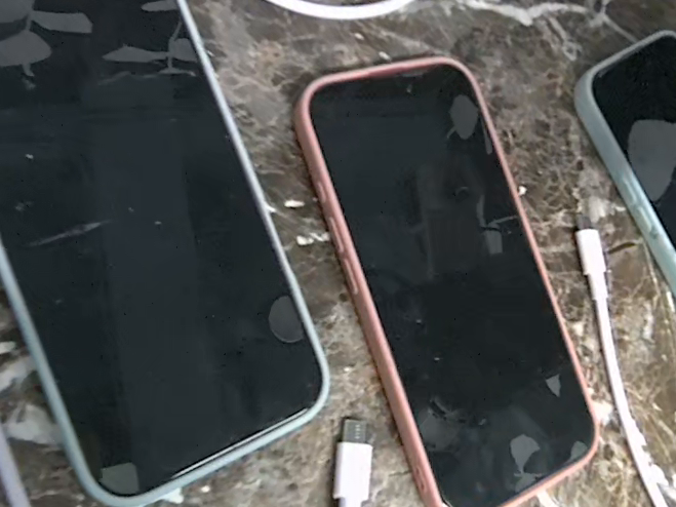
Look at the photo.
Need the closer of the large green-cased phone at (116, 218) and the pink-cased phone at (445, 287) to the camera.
the large green-cased phone
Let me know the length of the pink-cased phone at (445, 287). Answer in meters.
0.15 m
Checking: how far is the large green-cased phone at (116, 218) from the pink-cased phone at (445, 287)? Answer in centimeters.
11 cm
